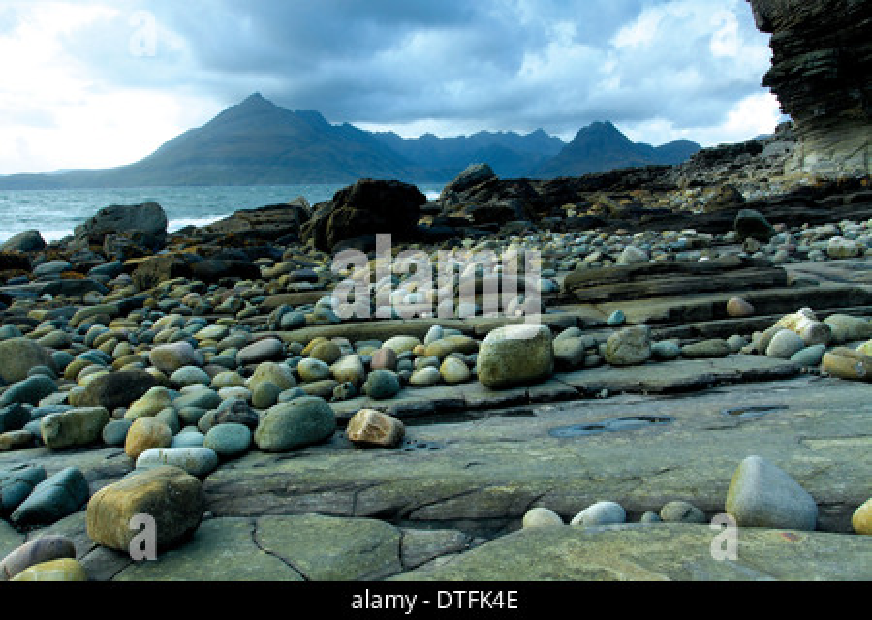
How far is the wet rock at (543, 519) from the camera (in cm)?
172.3
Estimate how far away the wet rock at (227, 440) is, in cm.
245.6
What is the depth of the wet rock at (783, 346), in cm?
330.1
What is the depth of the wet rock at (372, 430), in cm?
249.4
